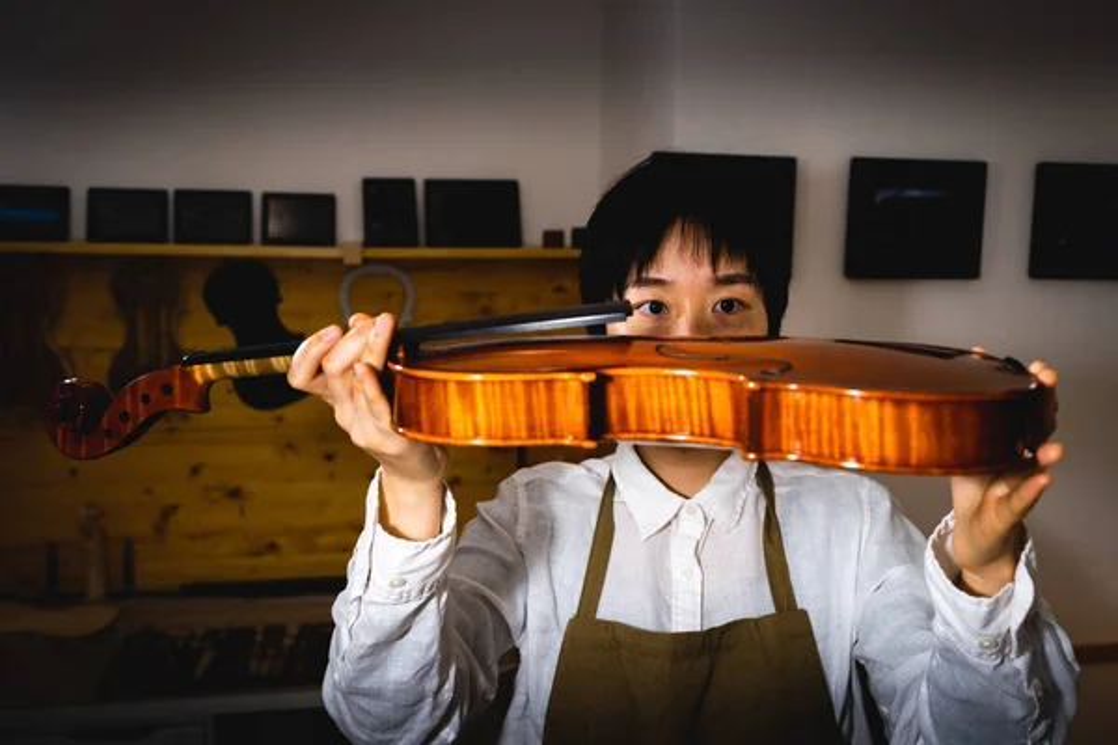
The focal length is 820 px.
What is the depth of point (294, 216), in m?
2.55
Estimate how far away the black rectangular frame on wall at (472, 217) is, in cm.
260.0
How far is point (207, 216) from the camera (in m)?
2.48
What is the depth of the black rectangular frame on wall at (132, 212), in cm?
243.6
